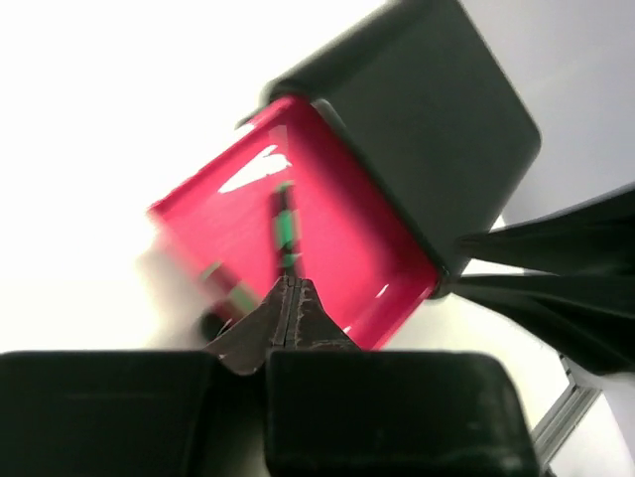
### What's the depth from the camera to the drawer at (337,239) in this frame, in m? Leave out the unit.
0.296

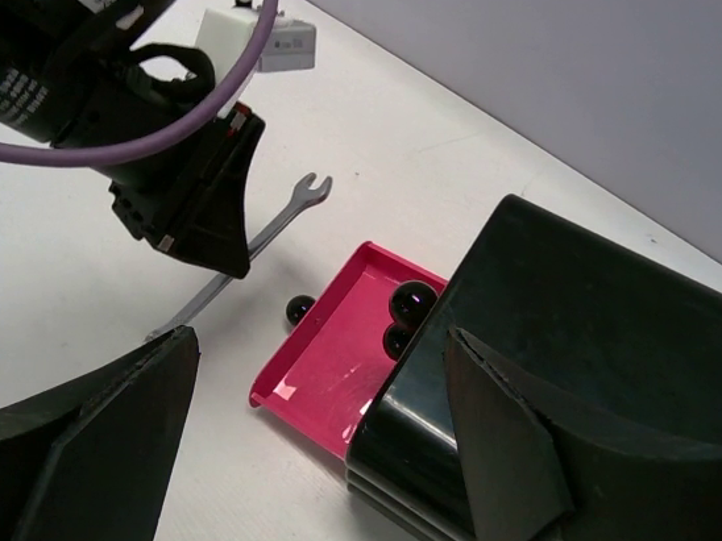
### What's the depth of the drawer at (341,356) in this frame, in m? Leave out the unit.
0.441

